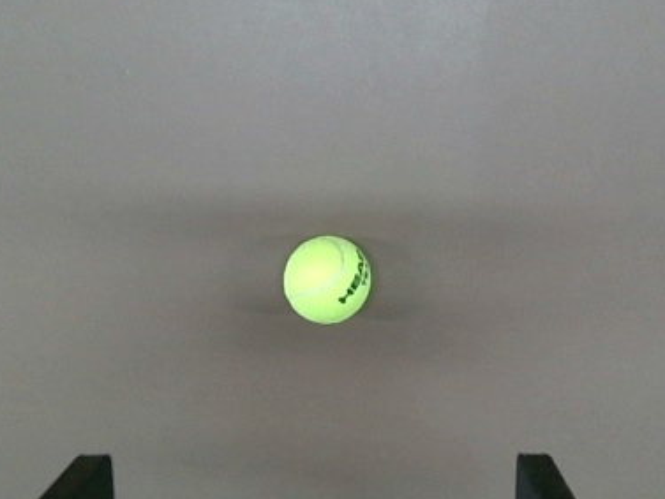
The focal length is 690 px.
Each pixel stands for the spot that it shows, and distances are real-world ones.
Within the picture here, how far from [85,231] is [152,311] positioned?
83 millimetres

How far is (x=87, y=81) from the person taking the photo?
1.715 ft

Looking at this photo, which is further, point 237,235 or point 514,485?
point 514,485

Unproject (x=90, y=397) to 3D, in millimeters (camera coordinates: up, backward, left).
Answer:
(-124, -591, 203)

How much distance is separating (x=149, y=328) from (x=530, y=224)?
1.054 feet

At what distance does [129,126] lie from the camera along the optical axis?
1.739 ft

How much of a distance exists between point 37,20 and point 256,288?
264 millimetres

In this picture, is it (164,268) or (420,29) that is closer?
(420,29)

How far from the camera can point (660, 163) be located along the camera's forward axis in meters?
0.521

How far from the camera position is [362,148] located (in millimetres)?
528

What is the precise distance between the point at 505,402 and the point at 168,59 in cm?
38.9

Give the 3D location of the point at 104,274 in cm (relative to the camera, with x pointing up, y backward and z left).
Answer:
(-1.9, -56.3, 18.4)

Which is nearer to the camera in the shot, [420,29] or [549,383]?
[420,29]

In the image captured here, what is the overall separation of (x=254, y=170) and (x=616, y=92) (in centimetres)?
28.5

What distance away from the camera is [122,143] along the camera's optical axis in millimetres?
534

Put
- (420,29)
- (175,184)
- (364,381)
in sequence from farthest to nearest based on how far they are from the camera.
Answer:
(364,381) → (175,184) → (420,29)

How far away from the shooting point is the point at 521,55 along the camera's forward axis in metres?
0.504

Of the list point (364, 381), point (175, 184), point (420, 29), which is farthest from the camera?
point (364, 381)

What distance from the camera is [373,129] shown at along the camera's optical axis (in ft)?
1.718

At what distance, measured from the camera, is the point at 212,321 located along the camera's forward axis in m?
0.570

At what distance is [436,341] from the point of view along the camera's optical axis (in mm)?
567

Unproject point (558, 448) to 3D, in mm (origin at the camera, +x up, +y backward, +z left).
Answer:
(-169, -584, -193)

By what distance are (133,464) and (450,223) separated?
1.122 ft
